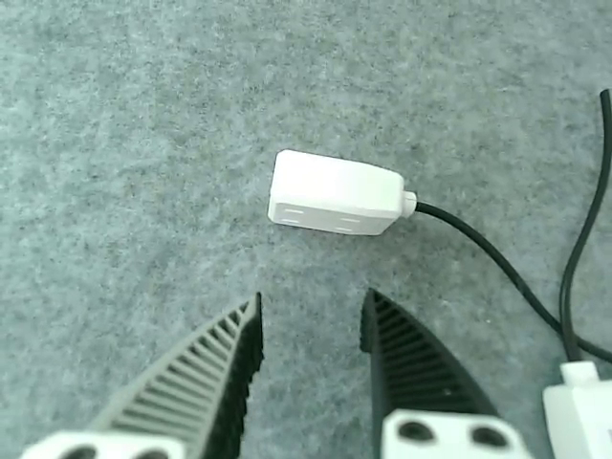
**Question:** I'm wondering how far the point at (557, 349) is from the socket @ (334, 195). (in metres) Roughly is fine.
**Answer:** 0.11 m

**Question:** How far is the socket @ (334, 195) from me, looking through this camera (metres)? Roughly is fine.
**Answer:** 0.16 m

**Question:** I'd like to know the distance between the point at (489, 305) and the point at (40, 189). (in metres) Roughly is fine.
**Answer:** 0.19 m

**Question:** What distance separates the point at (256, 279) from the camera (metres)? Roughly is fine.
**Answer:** 0.17 m

